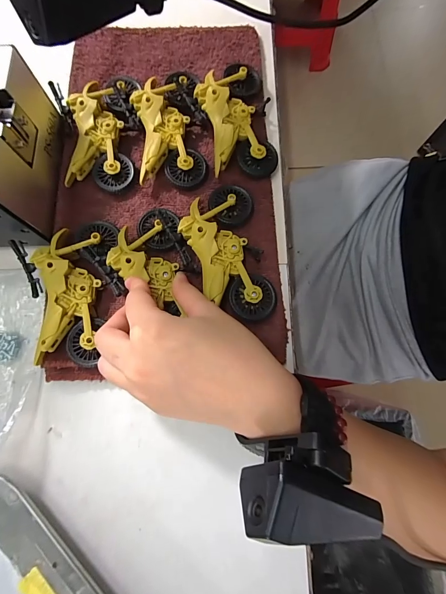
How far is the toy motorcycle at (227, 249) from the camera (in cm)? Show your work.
Endpoints: (198, 198), (248, 321)
Actual size ~ 11.0 cm
Size in the image = sqrt((248 - 198)**2 + (321 - 198)**2) = 133 px
Focal length ~ 290 px
Distance = focal length * actual size / size in the image = 290 * 11.0 / 133 = 24.0 cm
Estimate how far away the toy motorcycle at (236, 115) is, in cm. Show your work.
Endpoints: (236, 70), (265, 178)
Actual size ~ 10.2 cm
Size in the image = sqrt((265 - 236)**2 + (178 - 70)**2) = 112 px
Distance = focal length * actual size / size in the image = 290 * 10.2 / 112 = 26.4 cm
